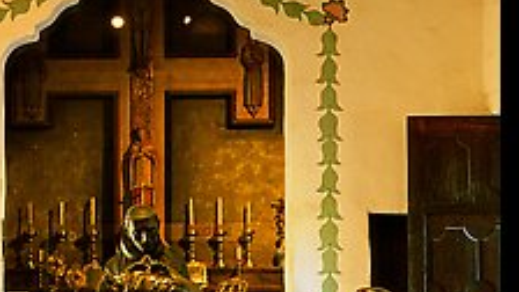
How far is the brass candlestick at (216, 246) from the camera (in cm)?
967.2
